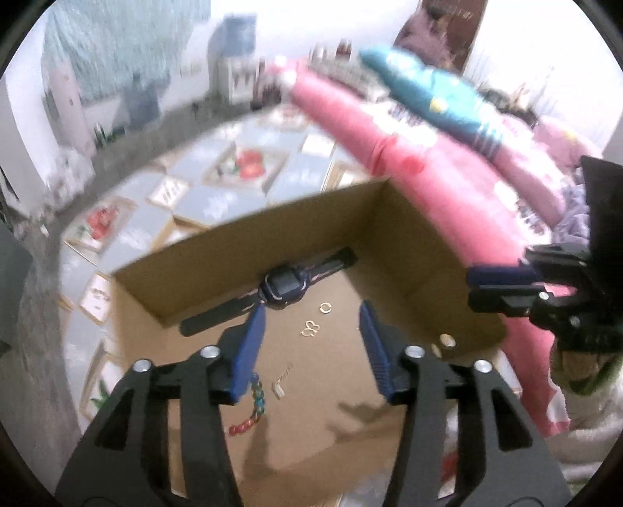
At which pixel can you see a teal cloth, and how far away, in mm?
(428, 94), 522 mm

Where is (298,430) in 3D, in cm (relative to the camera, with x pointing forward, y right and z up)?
(18.9, -1.5, -18.3)

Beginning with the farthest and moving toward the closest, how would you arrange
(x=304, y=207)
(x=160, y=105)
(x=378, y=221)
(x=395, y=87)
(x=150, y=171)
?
(x=160, y=105) > (x=395, y=87) > (x=150, y=171) > (x=378, y=221) > (x=304, y=207)

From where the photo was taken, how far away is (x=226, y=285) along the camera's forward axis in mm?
250

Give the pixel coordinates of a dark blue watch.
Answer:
(282, 287)

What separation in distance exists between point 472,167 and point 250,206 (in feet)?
1.685

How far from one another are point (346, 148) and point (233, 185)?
0.267 meters

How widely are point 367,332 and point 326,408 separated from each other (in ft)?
0.545

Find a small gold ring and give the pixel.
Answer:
[325, 307]

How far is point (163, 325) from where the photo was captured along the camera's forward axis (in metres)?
0.217

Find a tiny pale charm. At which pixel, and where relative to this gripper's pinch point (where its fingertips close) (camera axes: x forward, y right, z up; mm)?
[278,390], offset (81, -35, -110)

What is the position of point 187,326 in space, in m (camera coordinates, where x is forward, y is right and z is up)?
(0.231, -0.141, -0.087)

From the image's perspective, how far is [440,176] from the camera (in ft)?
1.296

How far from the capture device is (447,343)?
244 mm

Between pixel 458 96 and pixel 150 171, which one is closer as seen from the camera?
pixel 150 171

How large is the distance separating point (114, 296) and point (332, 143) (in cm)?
45.4

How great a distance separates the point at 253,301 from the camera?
25.9 cm

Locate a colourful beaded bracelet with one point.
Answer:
[260,403]

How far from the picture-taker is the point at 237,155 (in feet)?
1.341

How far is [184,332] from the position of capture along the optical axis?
0.743 ft

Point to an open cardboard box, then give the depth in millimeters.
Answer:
(312,234), 261 millimeters

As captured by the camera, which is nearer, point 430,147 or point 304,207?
point 304,207

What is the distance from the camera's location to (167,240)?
0.957 feet
